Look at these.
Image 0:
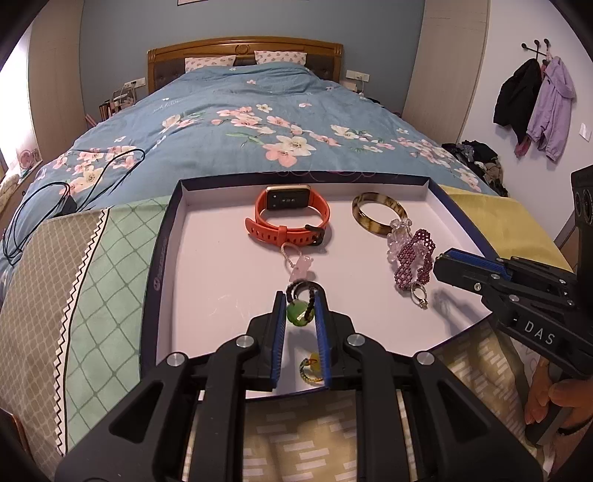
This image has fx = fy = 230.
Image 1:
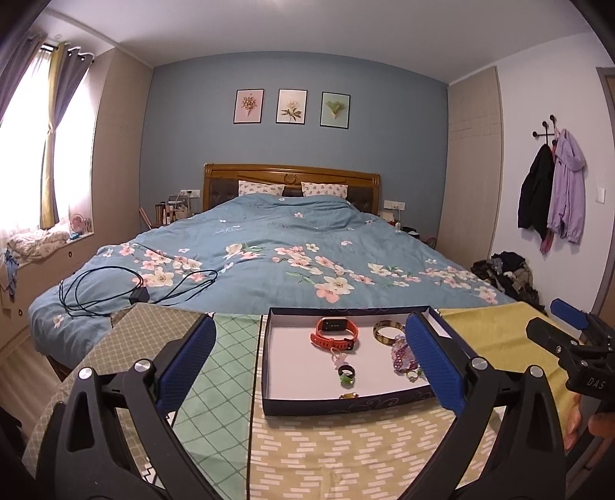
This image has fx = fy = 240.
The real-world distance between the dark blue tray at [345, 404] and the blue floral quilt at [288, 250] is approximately 707 mm.
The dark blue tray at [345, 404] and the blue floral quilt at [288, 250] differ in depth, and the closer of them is the dark blue tray.
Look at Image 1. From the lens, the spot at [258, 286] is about 600 mm away.
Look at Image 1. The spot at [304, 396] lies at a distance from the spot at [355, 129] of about 2460 mm.
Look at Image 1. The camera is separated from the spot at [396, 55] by 1726 mm.
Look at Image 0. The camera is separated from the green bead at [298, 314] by 127 mm.
